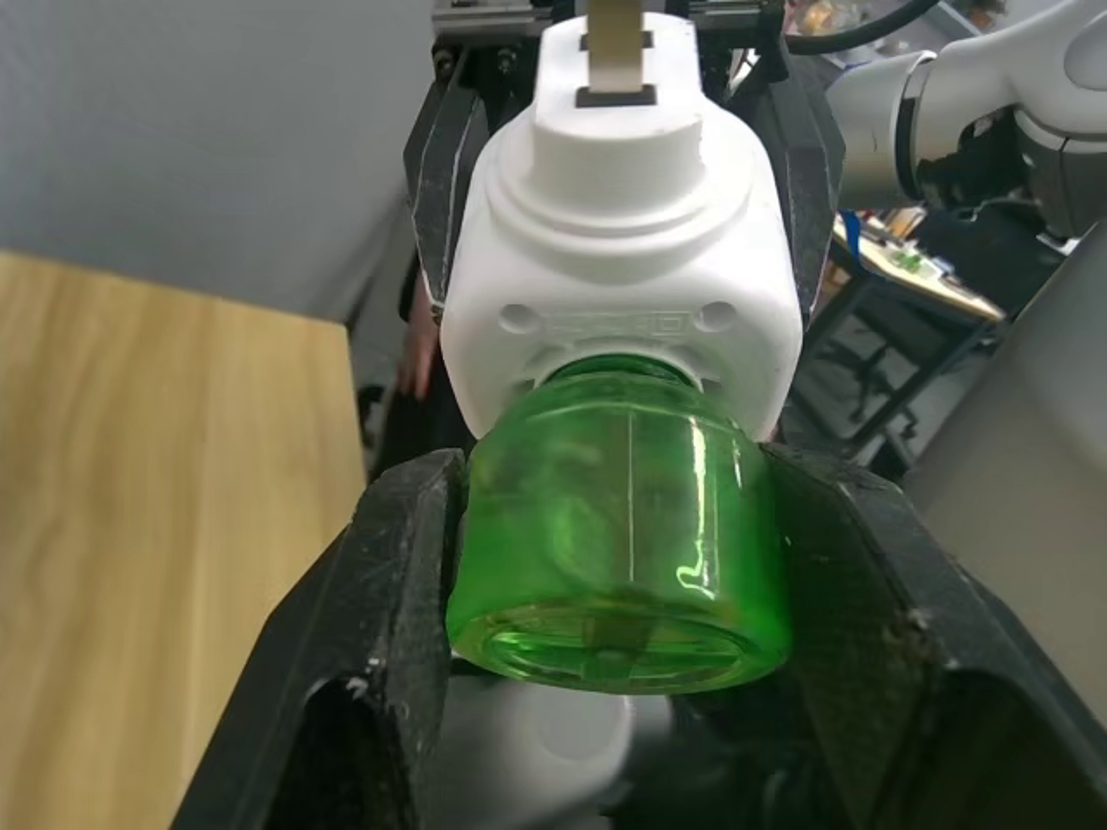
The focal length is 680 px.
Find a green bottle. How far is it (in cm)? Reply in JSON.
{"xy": [620, 569], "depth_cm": 7.2}
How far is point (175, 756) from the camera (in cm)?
29.5
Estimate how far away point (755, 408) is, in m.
0.10
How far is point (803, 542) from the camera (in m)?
0.08
